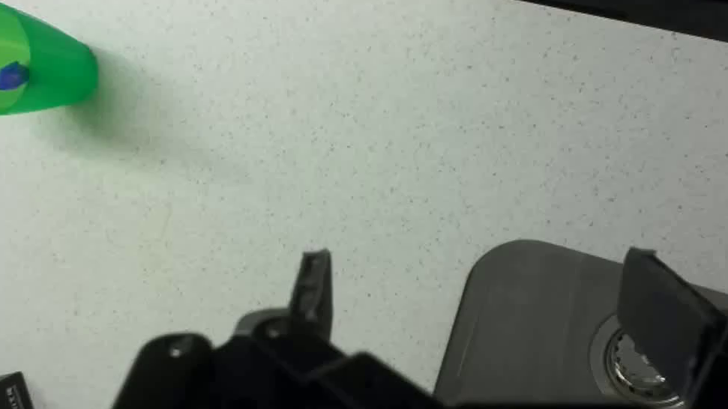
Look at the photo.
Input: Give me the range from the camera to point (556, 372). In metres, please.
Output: 0.393 m
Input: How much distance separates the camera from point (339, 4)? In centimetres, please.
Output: 39.7 cm
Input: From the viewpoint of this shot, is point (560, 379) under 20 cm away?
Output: No
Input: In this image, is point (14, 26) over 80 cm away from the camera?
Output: No
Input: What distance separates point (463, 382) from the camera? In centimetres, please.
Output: 40.9 cm
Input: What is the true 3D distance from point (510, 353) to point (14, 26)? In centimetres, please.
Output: 41.0 cm
